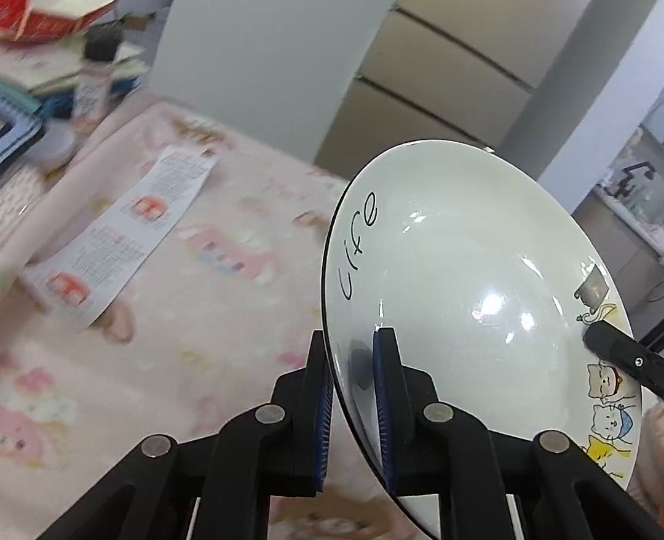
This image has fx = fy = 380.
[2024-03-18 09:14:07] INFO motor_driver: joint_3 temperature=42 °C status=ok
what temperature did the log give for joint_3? the log gave 42 °C for joint_3.
Given pixel [519, 282] and the long printed paper strip at [131, 232], return the one closer to the camera. Reply in plain English. pixel [519, 282]
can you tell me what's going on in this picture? black gripper fingers are at a white plate with cartoon cats on its rim, above a pink patterned cloth with a printed paper strip lying on it.
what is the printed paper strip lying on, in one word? tablecloth
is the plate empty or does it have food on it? it's empty
Assess if pixel [404, 284] is at a larger distance from the camera than pixel [446, 24]. no
How far into the scene is pixel [638, 159], counting from the camera? Reply in plain English. Estimated at 142.3 centimetres.
How much depth separates pixel [435, 278] from the tabletop at [181, 319]? Reply in plain English. By about 5.7 centimetres.
